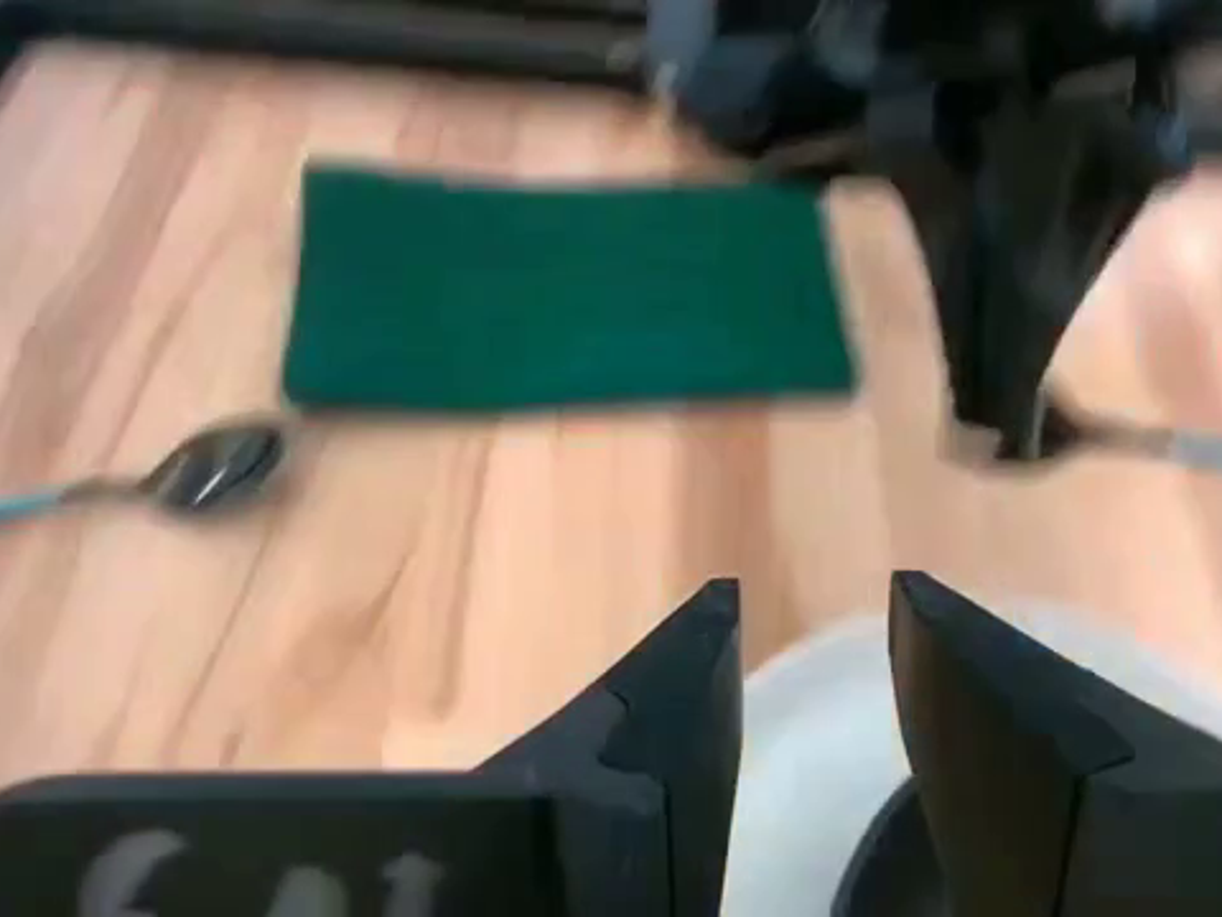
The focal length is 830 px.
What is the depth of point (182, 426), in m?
0.305
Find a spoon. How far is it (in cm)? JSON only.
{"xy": [222, 462], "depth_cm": 28.8}
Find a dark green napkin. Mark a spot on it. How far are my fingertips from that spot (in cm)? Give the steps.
Where the fingertips would meet: at (812, 611), depth ≈ 11.0 cm
Dark green napkin: at (500, 296), depth ≈ 34.5 cm
Forward = object depth - fingertip depth = 34.5 - 11.0 = 23.5 cm
Right of the fingertips ≈ -10.9 cm
Down from the fingertips ≈ -9.0 cm
Straight-line distance = √(forward² + right² + down²) = √(23.5² + (-10.9)² + (-9.0)²) = 27.4 cm
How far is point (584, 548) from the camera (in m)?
0.304
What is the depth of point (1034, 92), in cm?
18.6
